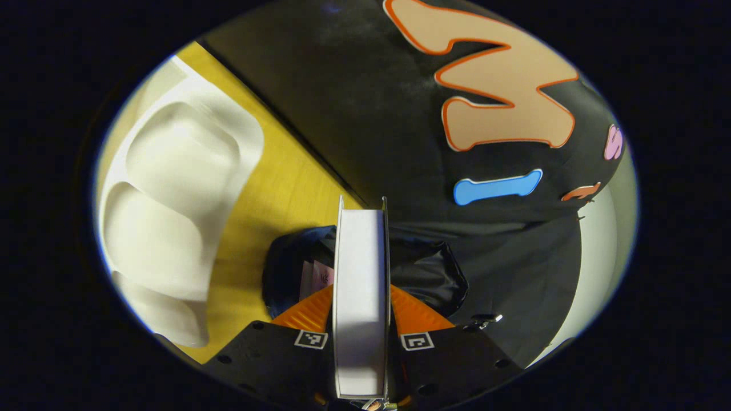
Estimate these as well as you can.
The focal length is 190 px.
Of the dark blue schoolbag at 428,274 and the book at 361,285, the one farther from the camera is the dark blue schoolbag.
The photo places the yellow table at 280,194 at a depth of 357 mm.
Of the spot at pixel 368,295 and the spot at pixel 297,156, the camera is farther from the spot at pixel 297,156.
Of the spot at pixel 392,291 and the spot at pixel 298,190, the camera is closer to the spot at pixel 392,291.
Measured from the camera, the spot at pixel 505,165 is 297 mm away.
